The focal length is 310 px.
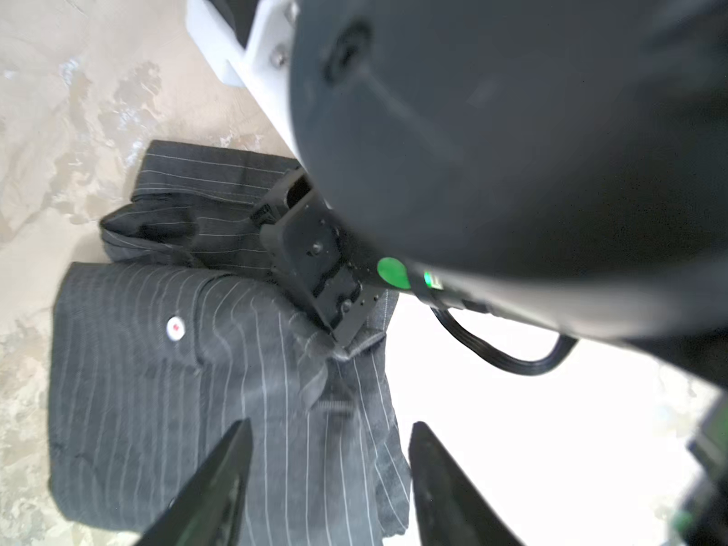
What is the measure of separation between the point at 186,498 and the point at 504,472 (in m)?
0.272

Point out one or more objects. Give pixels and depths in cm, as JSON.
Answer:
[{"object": "grey shirt", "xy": [147, 401], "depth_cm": 18.4}]

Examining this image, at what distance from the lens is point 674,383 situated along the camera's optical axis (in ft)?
0.844

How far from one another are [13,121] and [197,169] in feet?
0.495

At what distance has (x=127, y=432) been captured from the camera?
188mm

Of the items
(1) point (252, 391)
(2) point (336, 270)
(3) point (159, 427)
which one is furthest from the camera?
(3) point (159, 427)

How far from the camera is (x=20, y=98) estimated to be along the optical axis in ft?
0.630

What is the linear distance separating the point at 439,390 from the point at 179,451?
185 millimetres

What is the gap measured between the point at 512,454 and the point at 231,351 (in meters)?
0.232

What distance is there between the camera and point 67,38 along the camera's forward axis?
188 millimetres

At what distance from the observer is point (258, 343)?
0.157 m

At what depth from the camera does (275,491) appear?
170 millimetres

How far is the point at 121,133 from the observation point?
7.91 inches

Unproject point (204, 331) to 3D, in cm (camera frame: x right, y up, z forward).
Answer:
(-9.1, -3.1, 16.3)

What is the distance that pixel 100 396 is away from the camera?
190mm

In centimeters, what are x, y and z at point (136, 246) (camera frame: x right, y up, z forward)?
(-14.8, 1.6, 18.1)

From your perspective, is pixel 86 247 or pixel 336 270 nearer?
pixel 336 270

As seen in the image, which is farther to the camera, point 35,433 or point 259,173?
point 35,433
